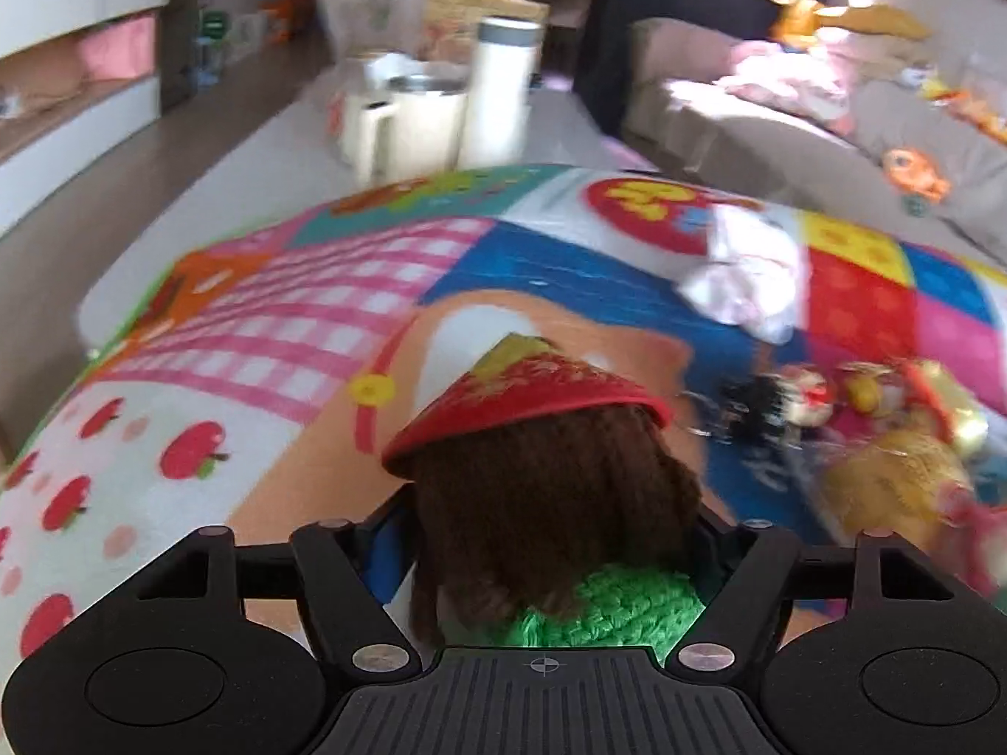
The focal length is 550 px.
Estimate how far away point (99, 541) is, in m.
0.134
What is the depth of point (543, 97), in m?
1.187
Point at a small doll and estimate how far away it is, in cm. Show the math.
Pixel: (555, 501)
Opposite edges: (414, 485), (698, 503)
Size in the image = √((698 - 414)² + (503 - 485)²) = 285 px
Physical size ≈ 6.3 cm
Distance from the camera = focal length · physical size / size in the image = 550 · 6.3 / 285 = 12.2 cm
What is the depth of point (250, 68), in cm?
267.9
